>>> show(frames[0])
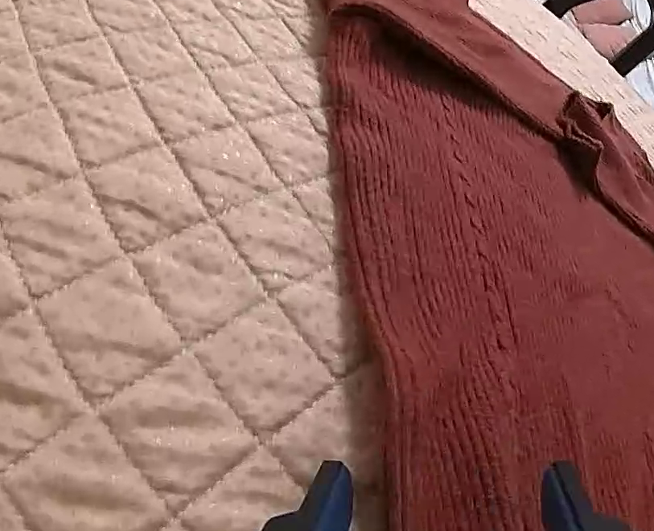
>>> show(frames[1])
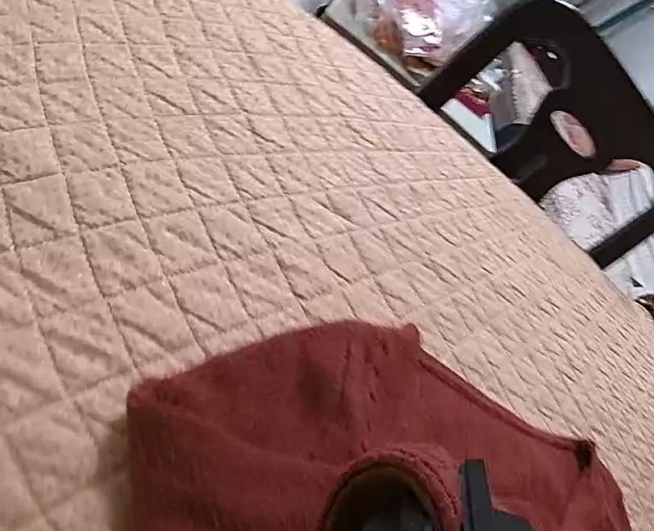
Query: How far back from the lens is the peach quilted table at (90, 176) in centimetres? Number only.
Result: 19.6
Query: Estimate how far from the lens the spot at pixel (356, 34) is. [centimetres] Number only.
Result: 116.5
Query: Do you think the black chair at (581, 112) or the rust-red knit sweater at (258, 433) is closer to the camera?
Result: rust-red knit sweater
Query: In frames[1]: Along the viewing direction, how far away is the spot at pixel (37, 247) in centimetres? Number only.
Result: 16.7
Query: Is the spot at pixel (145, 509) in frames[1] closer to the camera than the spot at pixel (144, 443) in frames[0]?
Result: no
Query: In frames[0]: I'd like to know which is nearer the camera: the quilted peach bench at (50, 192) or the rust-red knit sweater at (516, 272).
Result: quilted peach bench
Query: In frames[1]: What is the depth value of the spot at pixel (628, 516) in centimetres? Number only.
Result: 32.4
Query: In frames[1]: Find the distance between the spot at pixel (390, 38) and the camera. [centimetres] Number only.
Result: 118.7
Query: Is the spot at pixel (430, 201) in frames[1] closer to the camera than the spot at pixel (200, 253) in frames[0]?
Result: no
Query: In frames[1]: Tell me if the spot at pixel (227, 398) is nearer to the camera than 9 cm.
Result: no
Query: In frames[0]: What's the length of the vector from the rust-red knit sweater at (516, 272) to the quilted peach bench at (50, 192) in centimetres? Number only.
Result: 16.7
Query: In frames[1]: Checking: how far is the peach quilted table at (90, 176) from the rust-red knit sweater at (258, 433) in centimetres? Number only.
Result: 12.9
